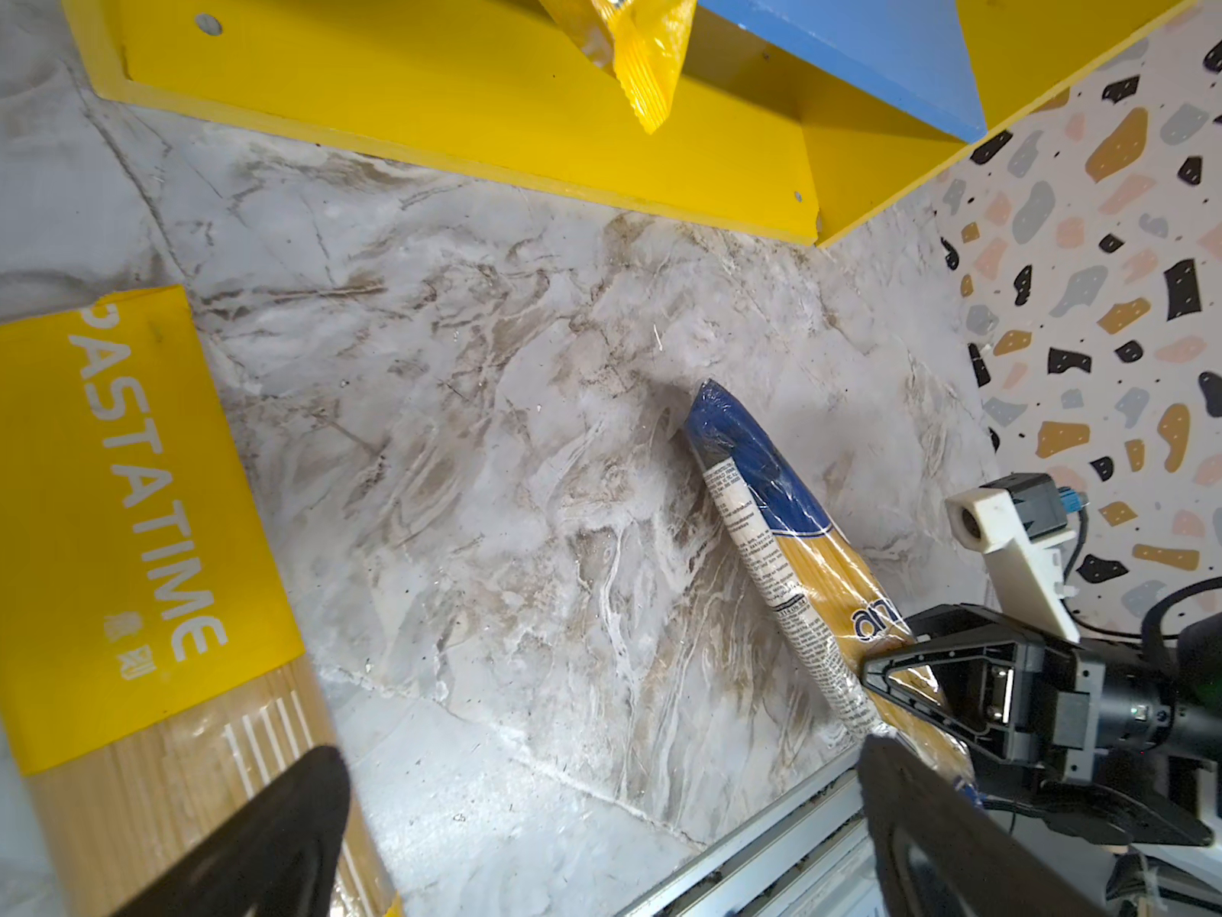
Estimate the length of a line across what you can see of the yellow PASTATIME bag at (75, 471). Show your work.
Real size ≈ 13.9 cm
Opposite edges: (25, 320), (159, 720)
Apparent size = √((159 − 25)² + (720 − 320)²) = 422 px
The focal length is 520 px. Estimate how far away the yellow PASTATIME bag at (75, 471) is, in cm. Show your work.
Distance = focal length × real size / apparent size = 520 × 13.9 / 422 = 17.1 cm
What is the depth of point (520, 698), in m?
0.269
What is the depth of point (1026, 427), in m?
0.650
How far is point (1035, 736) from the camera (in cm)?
27.5
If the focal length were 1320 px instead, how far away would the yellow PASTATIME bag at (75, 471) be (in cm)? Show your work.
Distance = focal length × real size / apparent size = 1320 × 13.9 / 422 = 43.5 cm
